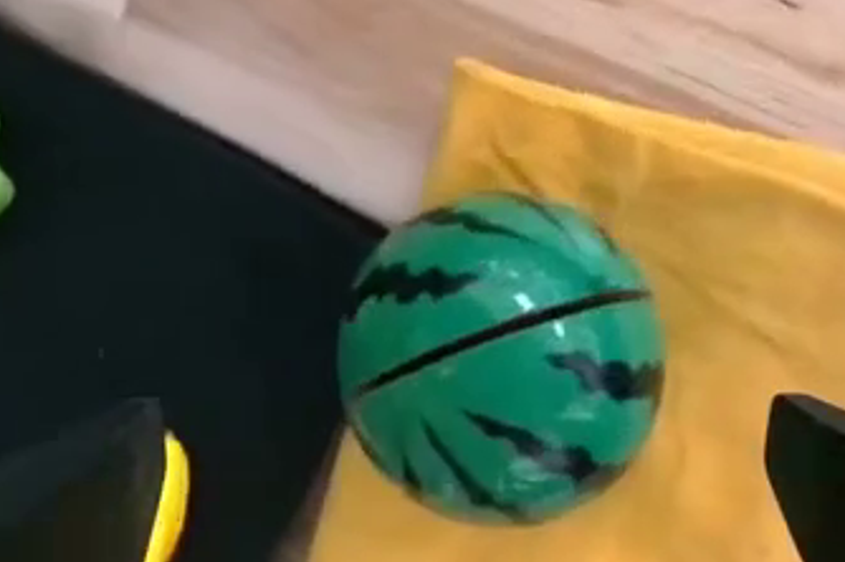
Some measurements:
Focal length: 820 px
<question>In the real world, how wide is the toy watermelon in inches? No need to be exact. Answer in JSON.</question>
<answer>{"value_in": 2}</answer>
